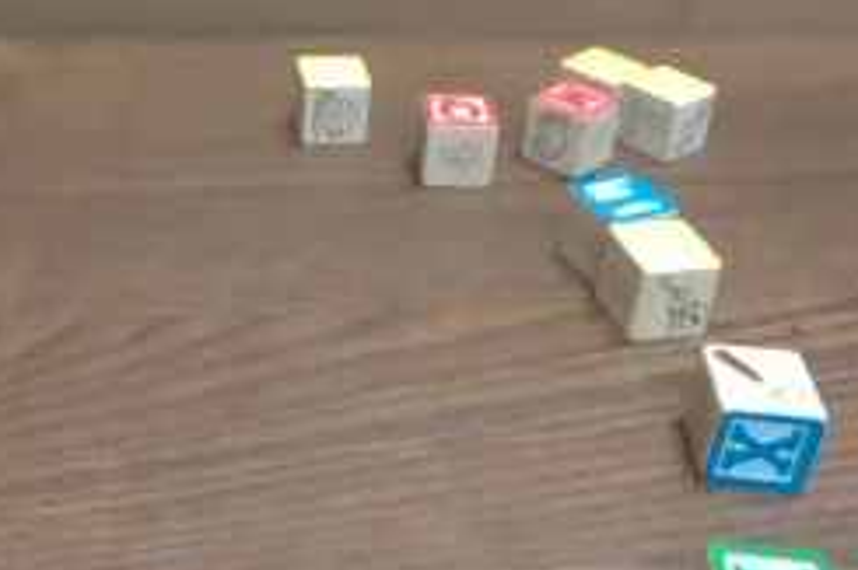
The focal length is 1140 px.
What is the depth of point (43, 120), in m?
0.531
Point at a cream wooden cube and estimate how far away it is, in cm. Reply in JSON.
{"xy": [660, 264], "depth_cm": 38.6}
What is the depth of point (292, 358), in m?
0.383
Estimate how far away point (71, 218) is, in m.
0.458
